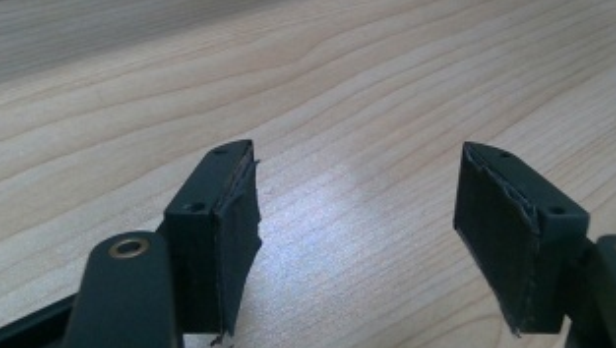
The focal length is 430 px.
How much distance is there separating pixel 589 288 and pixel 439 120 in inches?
4.42

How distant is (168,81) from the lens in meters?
0.16

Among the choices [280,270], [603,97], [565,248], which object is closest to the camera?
[565,248]

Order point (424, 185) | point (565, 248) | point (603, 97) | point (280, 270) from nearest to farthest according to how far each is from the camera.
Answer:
1. point (565, 248)
2. point (280, 270)
3. point (424, 185)
4. point (603, 97)

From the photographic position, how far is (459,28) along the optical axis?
0.21 meters

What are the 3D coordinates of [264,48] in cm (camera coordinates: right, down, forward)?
(-1.8, -5.2, 17.9)

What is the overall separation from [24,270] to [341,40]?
0.470ft

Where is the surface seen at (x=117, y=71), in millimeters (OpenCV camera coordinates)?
(-70, -37, 161)

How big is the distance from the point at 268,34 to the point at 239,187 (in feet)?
0.36

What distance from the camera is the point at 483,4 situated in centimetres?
22.0

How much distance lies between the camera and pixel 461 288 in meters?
0.14

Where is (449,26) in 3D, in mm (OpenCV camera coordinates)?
(69, -72, 206)

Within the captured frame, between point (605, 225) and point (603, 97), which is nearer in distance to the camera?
point (605, 225)

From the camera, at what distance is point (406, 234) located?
0.14 m

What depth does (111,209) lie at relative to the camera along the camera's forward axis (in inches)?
5.27

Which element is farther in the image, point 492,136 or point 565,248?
point 492,136

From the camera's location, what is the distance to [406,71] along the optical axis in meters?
0.18

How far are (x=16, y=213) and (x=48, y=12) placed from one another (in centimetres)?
8.5

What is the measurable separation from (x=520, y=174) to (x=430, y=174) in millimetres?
71

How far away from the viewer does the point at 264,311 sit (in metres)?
0.12

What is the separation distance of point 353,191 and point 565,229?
8.3cm

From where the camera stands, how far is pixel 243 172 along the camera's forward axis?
97 millimetres

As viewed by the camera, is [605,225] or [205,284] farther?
[605,225]
